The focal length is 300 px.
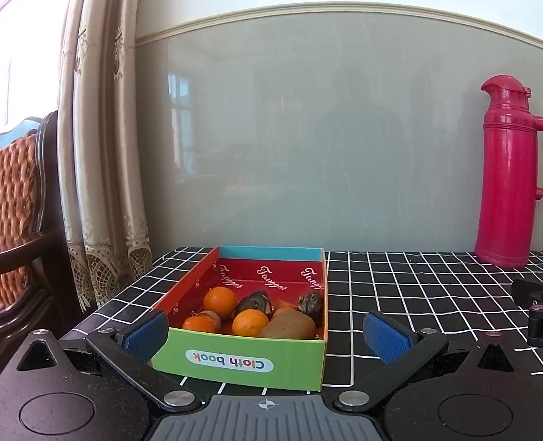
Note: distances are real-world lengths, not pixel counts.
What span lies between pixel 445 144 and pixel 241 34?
518 millimetres

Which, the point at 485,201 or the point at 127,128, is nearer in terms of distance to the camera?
the point at 485,201

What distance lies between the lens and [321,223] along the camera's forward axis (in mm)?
645

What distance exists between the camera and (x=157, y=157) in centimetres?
69.5

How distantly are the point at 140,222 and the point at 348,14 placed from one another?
684 mm

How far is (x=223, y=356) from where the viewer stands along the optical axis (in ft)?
0.763

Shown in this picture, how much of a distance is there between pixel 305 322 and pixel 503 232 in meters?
0.477

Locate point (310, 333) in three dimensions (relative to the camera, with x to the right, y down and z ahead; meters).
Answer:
(0.037, 0.107, 0.266)

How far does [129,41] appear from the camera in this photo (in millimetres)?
557

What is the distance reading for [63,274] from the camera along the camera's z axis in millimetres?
628

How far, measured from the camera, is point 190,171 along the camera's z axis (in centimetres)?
68.5

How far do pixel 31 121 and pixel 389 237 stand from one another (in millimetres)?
1072

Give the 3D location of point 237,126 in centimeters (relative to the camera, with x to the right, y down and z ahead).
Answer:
(-7.4, -21.1, 64.0)

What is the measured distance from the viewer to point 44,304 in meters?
0.583

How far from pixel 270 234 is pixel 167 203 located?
0.270 meters

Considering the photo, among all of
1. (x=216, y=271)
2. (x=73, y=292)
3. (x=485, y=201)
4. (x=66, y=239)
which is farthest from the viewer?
(x=73, y=292)

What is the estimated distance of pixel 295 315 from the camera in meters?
0.281

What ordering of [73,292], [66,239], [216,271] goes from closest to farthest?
1. [216,271]
2. [66,239]
3. [73,292]

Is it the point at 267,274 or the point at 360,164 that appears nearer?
the point at 267,274

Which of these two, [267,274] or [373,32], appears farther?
[373,32]

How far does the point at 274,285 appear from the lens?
17.79 inches

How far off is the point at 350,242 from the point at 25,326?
2.669ft

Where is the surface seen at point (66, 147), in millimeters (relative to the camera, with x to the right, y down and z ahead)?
(-459, -174, 540)
